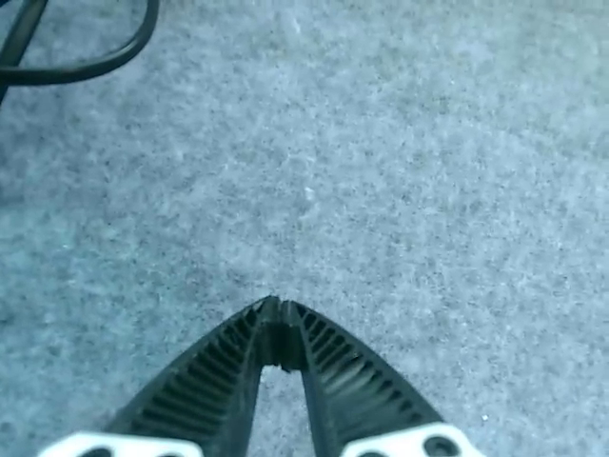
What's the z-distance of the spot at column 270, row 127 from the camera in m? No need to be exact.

0.15

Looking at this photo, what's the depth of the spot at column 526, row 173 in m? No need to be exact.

0.17

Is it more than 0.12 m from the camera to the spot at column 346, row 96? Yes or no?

yes

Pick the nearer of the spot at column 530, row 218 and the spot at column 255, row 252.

spot at column 255, row 252

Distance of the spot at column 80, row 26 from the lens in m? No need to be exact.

0.14

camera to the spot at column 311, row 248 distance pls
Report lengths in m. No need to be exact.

0.15

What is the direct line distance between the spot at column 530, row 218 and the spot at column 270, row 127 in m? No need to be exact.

0.11

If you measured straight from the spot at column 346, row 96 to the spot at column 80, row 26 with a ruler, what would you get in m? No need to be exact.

0.09

